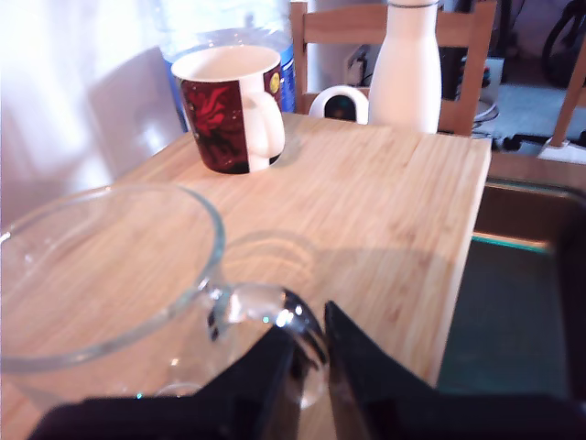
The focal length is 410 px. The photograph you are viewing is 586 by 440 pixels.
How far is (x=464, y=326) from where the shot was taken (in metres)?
0.377

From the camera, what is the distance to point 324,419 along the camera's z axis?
179 mm

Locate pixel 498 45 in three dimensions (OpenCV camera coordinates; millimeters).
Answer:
(1237, -1162, 2643)

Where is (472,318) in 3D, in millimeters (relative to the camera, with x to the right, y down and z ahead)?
(156, 84, 384)

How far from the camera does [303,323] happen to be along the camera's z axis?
4.47 inches

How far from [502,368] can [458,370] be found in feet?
0.115

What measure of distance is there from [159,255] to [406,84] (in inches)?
10.30

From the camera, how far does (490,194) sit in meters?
0.443

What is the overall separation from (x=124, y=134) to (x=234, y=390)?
1.469 ft

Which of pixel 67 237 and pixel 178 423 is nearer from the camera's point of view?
pixel 178 423

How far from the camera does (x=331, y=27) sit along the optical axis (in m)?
0.717

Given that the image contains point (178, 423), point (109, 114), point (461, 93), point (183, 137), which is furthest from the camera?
point (461, 93)

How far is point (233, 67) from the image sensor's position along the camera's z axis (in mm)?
333

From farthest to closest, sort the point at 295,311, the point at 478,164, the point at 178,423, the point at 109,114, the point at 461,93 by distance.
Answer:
1. the point at 461,93
2. the point at 109,114
3. the point at 478,164
4. the point at 295,311
5. the point at 178,423

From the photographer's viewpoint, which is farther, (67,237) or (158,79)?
(158,79)

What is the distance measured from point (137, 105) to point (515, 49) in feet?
9.950

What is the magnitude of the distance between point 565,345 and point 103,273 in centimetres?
35.2

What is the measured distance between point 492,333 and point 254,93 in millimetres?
286

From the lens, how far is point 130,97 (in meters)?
0.459

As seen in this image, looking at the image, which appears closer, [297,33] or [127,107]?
[127,107]

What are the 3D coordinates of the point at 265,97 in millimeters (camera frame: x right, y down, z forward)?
(-27, -92, 292)

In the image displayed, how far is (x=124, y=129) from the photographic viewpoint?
0.462 meters

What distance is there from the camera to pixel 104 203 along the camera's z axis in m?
0.312
